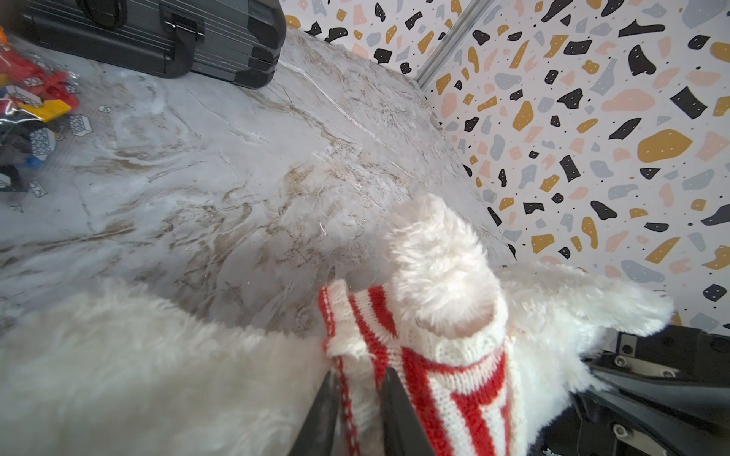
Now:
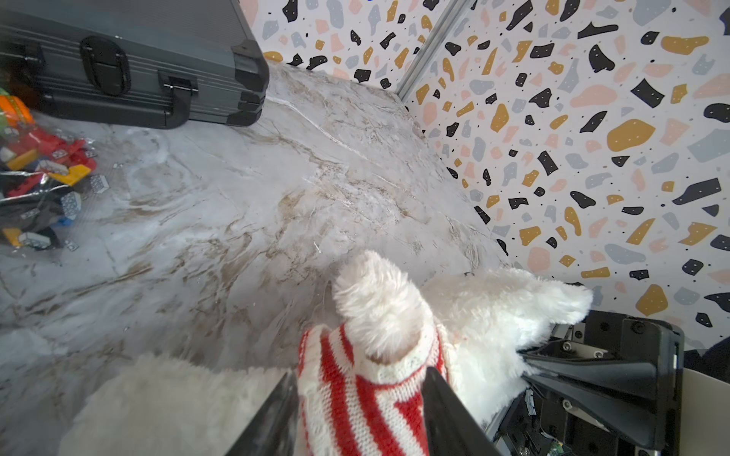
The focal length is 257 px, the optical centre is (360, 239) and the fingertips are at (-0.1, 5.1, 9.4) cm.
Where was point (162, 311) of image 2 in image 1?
[142, 279]
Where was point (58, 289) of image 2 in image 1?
[18, 240]
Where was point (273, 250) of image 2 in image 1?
[274, 226]
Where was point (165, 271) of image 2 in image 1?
[150, 234]
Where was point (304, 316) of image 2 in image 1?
[303, 302]
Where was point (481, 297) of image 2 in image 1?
[534, 290]
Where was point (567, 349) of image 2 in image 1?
[621, 365]
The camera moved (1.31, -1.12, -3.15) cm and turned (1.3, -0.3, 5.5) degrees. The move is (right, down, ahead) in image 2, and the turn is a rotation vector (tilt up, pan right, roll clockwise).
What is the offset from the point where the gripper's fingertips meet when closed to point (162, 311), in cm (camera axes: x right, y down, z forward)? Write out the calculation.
Same point in image 1: (142, 279)
Lens distortion: small
Without the rotation = (142, 279) rotated by (-1.3, 0.3, -5.5) degrees = (148, 305)
Shift in x = 148 - 162 = -14 px
Pixels from centre = 148 - 360 = -212 px
Depth = (focal length · move right - pixels from centre · move ahead) / shift = (257 · 1.31 - (-212) · (-3.15)) / (-14) = (336.67 - 667.8) / (-14) = -331.13 / (-14) = 23.7 cm
Right of the camera ≈ -18.2 cm
Down from the camera ≈ 6.1 cm
Offset = (right, down, depth) - fingertips = (-18.2, 6.1, 23.7) - (-0.1, 5.1, 9.4) = (-18.1, 1.0, 14.3) cm
Between the fingers? no
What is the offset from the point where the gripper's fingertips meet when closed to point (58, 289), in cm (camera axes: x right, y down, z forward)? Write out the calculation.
Same point in image 1: (18, 240)
Lens distortion: small
Without the rotation = (18, 240) rotated by (-1.3, 0.3, -5.5) degrees = (23, 278)
Shift in x = 23 - 58 = -35 px
Pixels from centre = 23 - 360 = -337 px
Depth = (focal length · move right - pixels from centre · move ahead) / shift = (257 · 1.31 - (-337) · (-3.15)) / (-35) = (336.67 - 1061.55) / (-35) = -724.88 / (-35) = 20.7 cm
Right of the camera ≈ -24.3 cm
Down from the camera ≈ 3.7 cm
Offset = (right, down, depth) - fingertips = (-24.3, 3.7, 20.7) - (-0.1, 5.1, 9.4) = (-24.2, -1.4, 11.3) cm
Between the fingers? no
